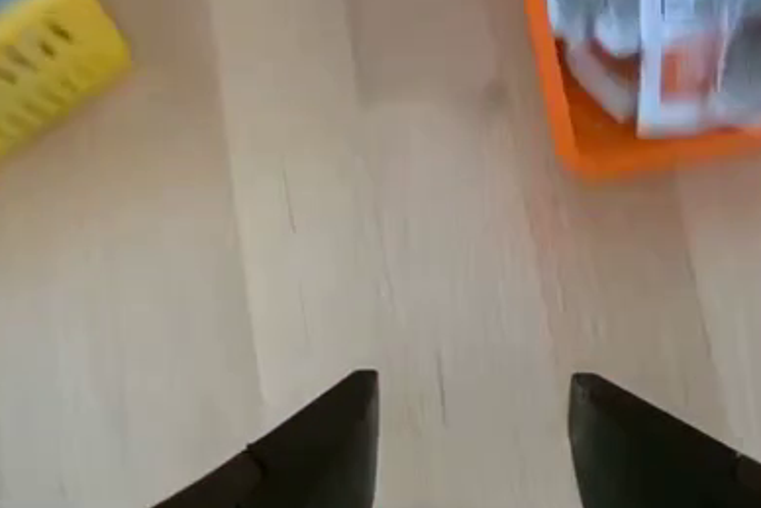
Hey, are your fingertips off to the right of the yellow bin at pixel (6, 81)?
=> Yep
To decrease the distance from the yellow bin at pixel (6, 81), which vertical direction in the image should the gripper take?
=> Up
Would the fingertips undershoot the yellow bin at pixel (6, 81) if the gripper advanced 15 cm?
=> Nope
